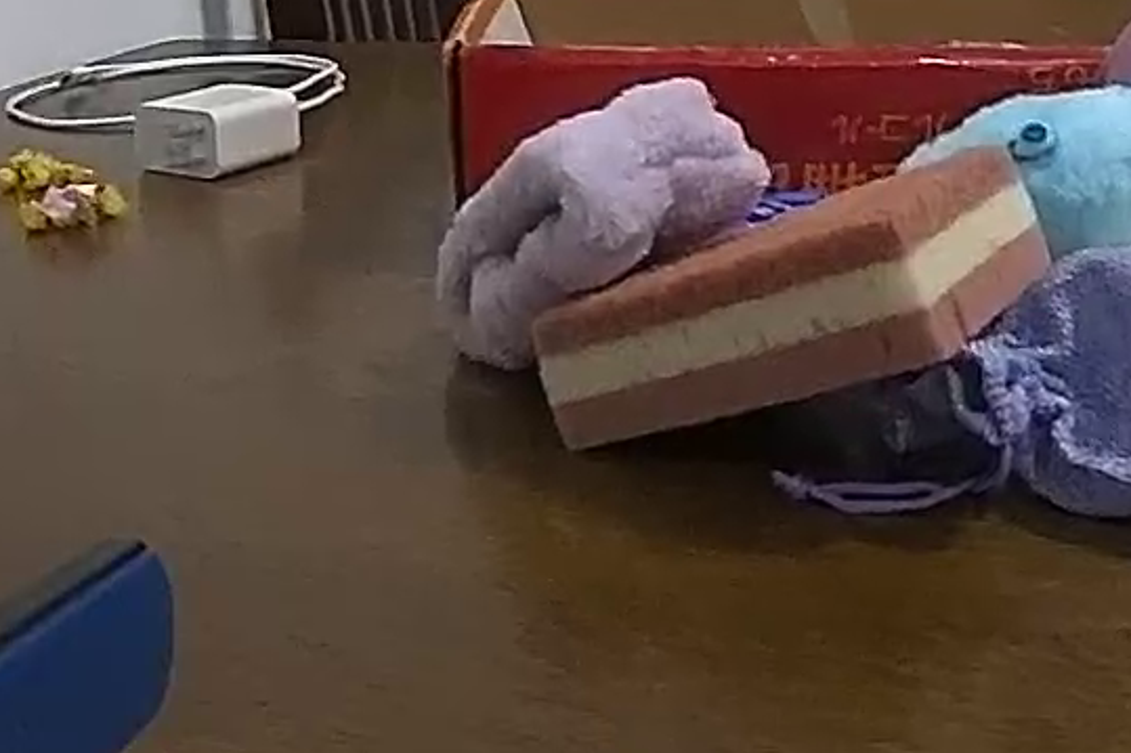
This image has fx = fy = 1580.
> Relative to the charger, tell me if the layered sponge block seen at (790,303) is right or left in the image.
Right.
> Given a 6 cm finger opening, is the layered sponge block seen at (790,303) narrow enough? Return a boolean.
True
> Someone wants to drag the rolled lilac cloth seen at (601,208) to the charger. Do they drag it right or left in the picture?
Left.
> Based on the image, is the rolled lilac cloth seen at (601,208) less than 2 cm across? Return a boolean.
False
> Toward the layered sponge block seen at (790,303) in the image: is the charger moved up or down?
Down.
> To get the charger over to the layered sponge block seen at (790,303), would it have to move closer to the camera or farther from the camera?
Closer.
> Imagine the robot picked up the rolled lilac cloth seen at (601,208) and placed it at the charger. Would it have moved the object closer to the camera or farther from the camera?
Farther.
